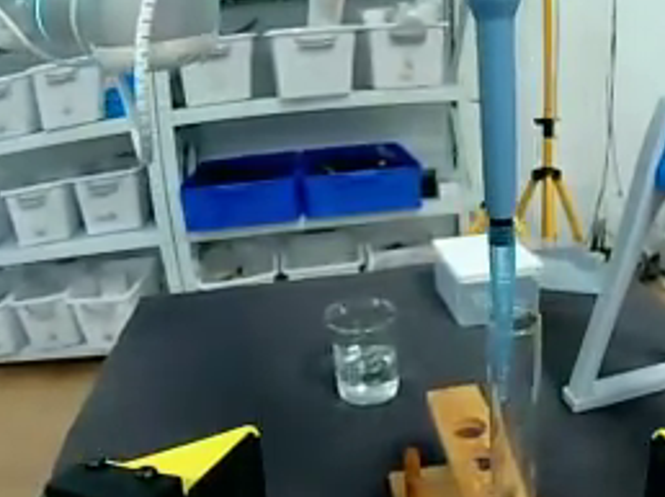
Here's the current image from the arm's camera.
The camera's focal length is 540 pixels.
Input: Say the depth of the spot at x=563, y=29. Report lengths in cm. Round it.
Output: It's 224 centimeters away.
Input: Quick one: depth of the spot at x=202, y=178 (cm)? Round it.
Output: I'd estimate 221 centimeters.
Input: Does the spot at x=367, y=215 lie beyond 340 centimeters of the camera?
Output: No.
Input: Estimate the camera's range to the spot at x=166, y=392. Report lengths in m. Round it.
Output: It's about 0.54 meters away.
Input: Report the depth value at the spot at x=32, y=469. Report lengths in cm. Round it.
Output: Approximately 151 centimeters.
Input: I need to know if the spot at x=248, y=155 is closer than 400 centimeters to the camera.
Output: Yes.
